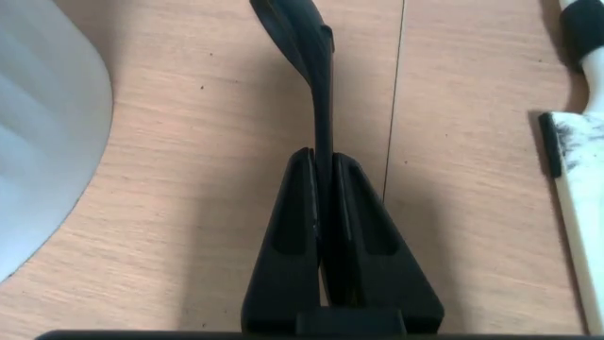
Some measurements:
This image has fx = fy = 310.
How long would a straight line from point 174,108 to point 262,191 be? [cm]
7.4 cm
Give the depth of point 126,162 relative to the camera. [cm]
16.6 cm
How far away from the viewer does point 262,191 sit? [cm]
16.4 cm
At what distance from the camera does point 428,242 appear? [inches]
6.1 in
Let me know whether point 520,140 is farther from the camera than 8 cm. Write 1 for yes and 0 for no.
1
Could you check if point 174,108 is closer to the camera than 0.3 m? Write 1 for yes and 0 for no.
1
